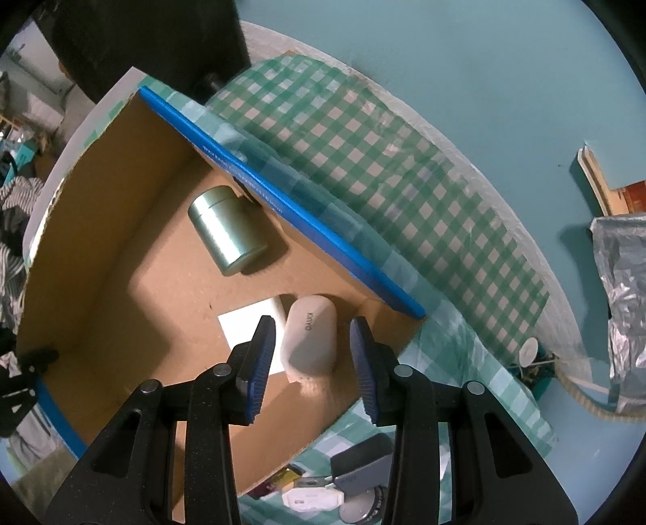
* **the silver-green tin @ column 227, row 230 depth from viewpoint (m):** 0.171
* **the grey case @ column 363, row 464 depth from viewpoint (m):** 0.167
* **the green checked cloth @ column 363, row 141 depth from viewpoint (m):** 0.564
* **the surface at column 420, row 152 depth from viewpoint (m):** 0.537
